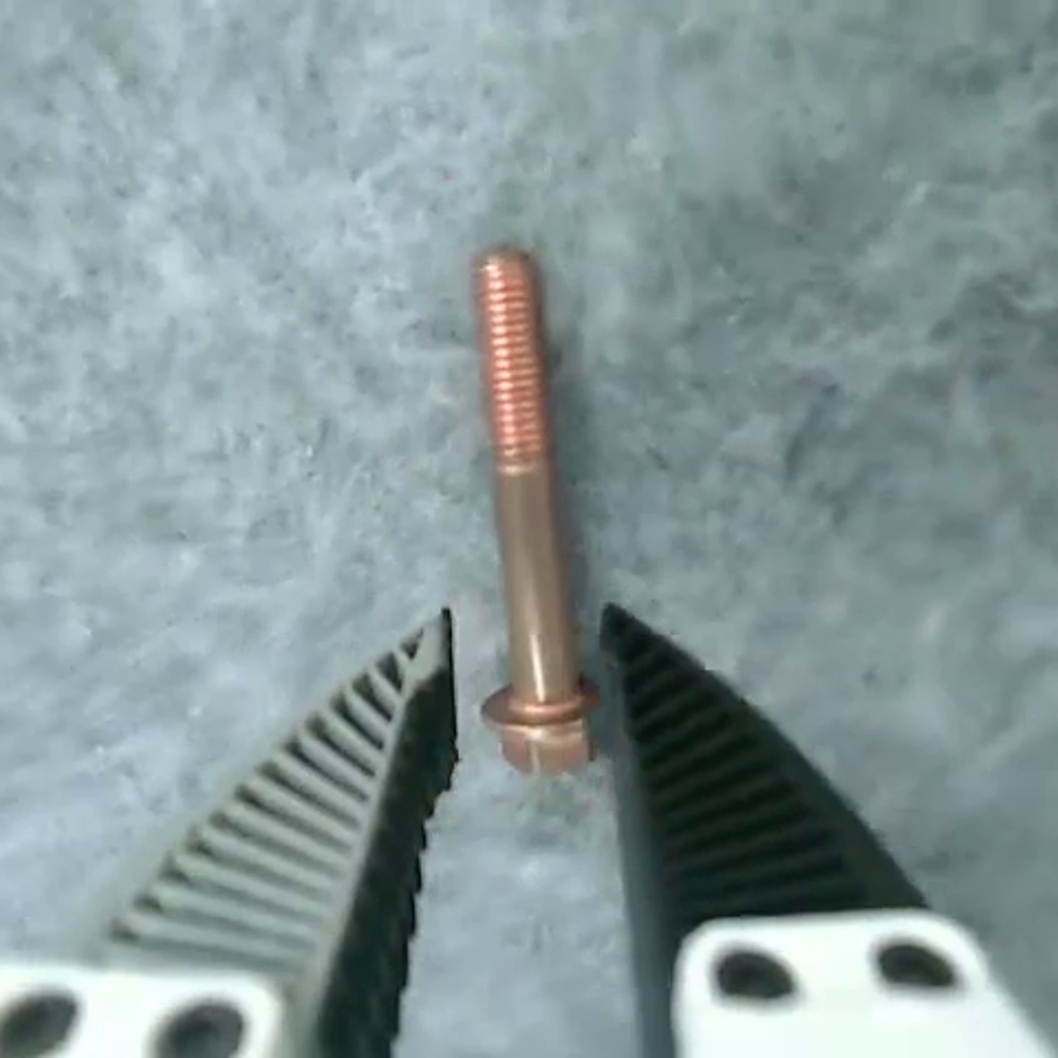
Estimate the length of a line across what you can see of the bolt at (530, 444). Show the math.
True size: about 7.0 cm
Opposite edges: (526, 254), (538, 769)
Size in pixels = sqrt((538 - 526)^2 + (769 - 254)^2) = 515 px
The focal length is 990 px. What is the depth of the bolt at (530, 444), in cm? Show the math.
Depth = focal length * true size / size in pixels = 990 * 7.0 / 515 = 13.5 cm
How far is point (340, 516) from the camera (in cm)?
14.6
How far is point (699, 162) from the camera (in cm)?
13.3
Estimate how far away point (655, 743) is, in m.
0.106
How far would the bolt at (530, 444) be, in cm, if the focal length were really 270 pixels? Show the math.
Depth = focal length * true size / size in pixels = 270 * 7.0 / 515 = 3.7 cm
